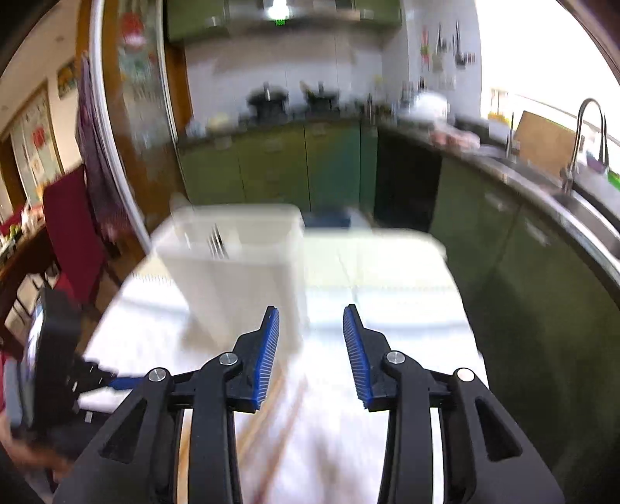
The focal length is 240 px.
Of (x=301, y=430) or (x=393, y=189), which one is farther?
(x=393, y=189)

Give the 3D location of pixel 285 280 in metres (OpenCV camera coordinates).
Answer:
(-0.018, 0.019, 0.186)

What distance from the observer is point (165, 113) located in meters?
1.158

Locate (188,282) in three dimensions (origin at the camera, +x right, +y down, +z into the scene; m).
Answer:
(-0.116, 0.026, 0.212)

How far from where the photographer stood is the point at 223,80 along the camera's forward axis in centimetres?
150.3

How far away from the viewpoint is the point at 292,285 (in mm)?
193

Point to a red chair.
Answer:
[74, 229]

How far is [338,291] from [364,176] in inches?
59.15

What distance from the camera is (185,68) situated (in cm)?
132.8

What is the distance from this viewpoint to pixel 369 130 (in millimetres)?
1344

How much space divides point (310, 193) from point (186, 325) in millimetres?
1572

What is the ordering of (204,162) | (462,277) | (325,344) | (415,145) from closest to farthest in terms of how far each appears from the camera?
(325,344) < (462,277) < (415,145) < (204,162)

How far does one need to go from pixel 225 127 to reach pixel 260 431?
5.929 ft

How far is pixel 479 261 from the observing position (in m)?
0.681

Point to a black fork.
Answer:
(218, 242)

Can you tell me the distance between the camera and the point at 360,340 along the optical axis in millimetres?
92

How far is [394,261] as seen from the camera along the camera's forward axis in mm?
385

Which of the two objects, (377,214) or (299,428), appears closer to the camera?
(299,428)

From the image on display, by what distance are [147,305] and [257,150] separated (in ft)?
4.546
